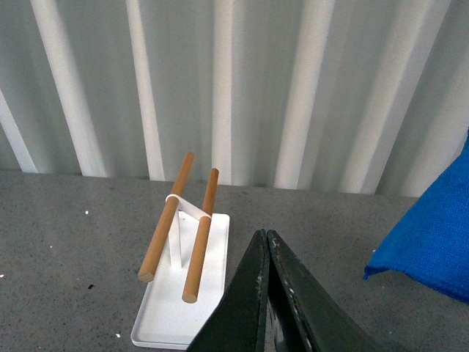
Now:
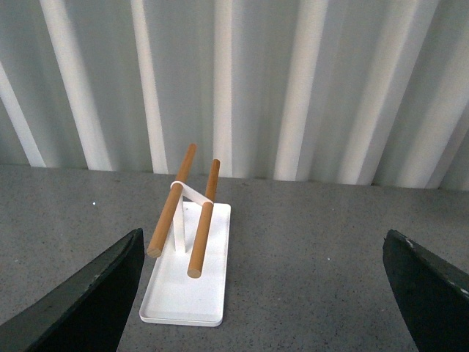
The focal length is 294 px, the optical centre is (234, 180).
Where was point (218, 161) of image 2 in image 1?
[216, 171]
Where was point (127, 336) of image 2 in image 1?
out of view
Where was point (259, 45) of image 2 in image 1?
[260, 48]
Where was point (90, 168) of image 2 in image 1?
[84, 174]
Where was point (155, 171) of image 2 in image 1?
[152, 178]
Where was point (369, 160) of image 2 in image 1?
[374, 169]
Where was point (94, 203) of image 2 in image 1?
[86, 212]
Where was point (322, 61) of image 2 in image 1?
[327, 66]
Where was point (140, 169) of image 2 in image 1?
[136, 176]
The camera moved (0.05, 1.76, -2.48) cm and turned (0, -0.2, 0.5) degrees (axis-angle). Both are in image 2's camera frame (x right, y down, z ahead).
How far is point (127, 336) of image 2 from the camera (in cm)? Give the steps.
Match in image 1: out of view, so can't triangulate
Depth by eye ≈ 35.8 cm
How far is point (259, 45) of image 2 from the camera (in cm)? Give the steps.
Match in image 1: (260, 48)
Lens distortion: small
With the camera's turn undone = (260, 48) rotated by (0, 0.2, -0.5) degrees = (260, 48)
Disparity in y = 48 - 45 = 3 px, too small to triangulate
Depth by eye ≈ 54.6 cm
